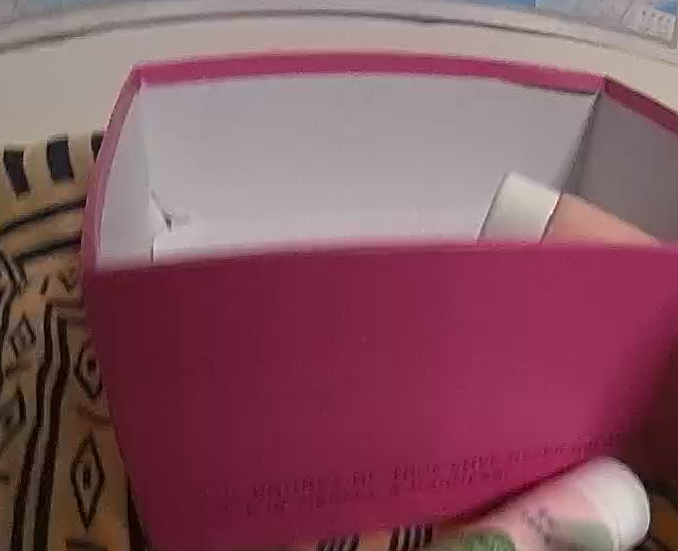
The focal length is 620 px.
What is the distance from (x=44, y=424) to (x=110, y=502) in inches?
2.28

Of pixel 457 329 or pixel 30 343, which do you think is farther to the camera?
pixel 30 343

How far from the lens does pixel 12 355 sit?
0.899ft

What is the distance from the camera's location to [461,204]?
16.10 inches

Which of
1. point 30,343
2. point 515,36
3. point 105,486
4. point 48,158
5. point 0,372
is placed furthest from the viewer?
point 515,36

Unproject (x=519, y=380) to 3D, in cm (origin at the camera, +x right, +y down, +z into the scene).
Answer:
(5.0, 2.7, 16.4)

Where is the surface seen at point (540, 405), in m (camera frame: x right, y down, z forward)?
(0.059, 0.036, 0.171)

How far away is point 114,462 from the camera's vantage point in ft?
0.697

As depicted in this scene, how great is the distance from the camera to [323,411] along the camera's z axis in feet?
0.507

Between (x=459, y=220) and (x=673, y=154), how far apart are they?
0.465 ft

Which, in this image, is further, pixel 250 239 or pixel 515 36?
pixel 515 36

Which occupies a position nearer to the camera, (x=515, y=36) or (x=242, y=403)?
(x=242, y=403)

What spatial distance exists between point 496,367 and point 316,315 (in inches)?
2.08

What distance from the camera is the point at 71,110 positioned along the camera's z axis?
0.390 metres

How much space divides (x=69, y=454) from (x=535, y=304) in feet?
0.576

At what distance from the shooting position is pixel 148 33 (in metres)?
0.380

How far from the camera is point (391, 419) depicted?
161 millimetres

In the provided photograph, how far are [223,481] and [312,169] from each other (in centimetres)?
24.7

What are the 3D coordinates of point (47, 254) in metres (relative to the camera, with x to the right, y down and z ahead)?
(-0.183, -0.023, 0.369)

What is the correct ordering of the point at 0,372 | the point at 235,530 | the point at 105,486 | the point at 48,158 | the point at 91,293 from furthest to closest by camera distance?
the point at 48,158 > the point at 0,372 > the point at 105,486 > the point at 235,530 > the point at 91,293

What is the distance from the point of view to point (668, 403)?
0.614 ft

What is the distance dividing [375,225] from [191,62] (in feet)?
0.478

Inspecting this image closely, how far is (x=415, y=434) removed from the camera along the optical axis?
16.6 centimetres
